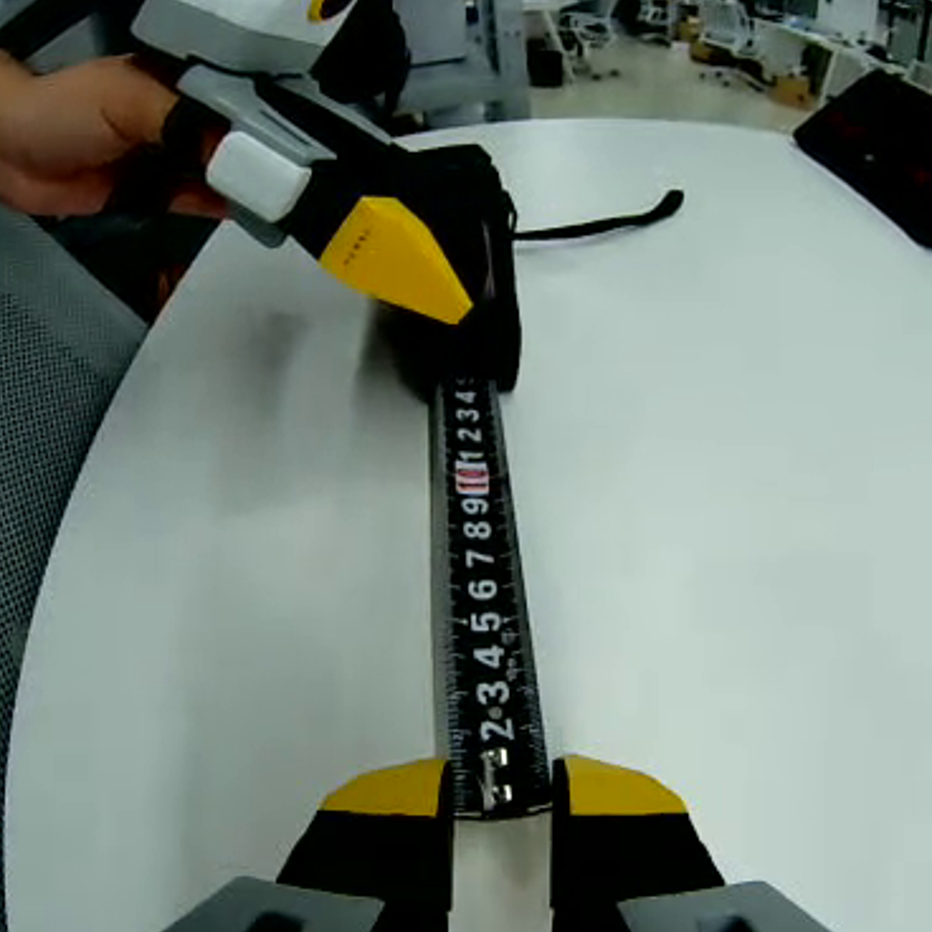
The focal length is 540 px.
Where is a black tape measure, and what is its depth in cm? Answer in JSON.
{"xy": [490, 682], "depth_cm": 12.0}
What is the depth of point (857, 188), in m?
0.335
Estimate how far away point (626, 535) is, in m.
0.170
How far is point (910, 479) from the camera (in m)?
0.174
